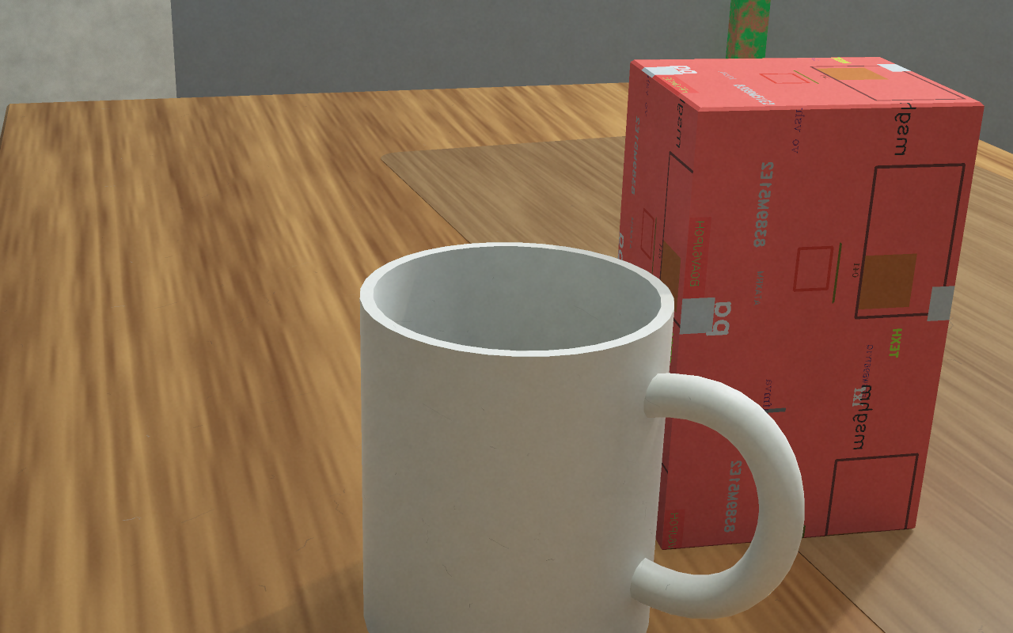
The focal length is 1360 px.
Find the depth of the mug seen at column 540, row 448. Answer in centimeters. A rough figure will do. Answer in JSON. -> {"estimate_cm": 29}
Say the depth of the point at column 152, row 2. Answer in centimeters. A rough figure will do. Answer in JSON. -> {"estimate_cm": 228}
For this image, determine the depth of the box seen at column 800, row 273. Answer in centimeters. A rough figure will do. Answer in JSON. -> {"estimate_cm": 35}
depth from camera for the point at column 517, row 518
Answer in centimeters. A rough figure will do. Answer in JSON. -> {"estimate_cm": 29}
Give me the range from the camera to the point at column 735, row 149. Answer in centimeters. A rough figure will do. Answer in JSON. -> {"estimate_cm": 33}
